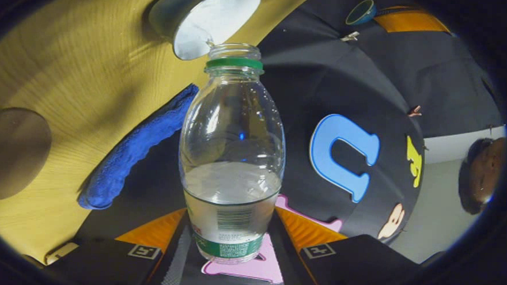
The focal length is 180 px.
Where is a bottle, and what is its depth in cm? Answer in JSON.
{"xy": [233, 139], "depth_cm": 9.0}
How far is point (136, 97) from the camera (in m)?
0.187
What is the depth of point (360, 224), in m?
0.419
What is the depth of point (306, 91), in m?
0.521
